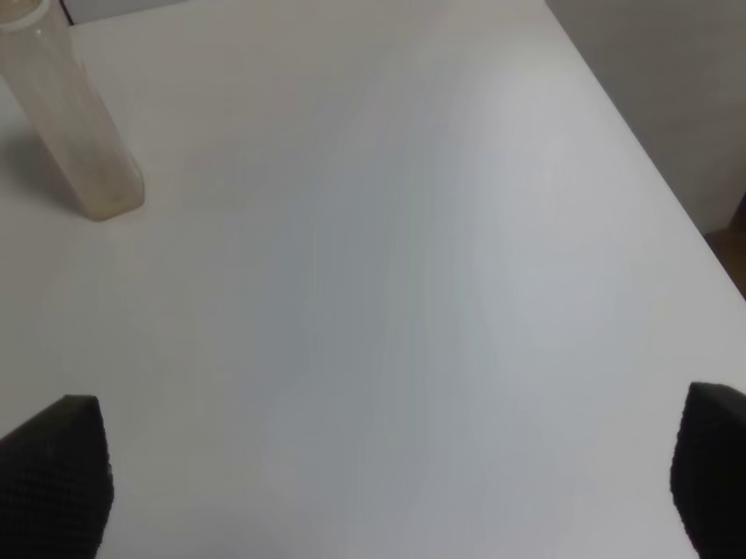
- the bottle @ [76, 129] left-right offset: 183 millimeters left.
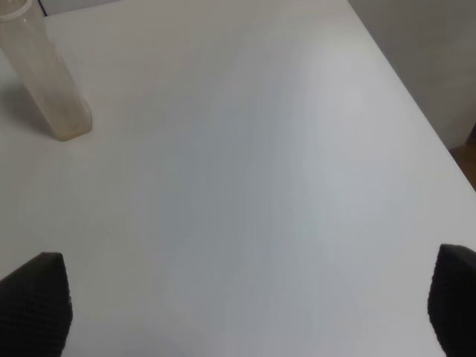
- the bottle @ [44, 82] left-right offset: 186 millimeters left.
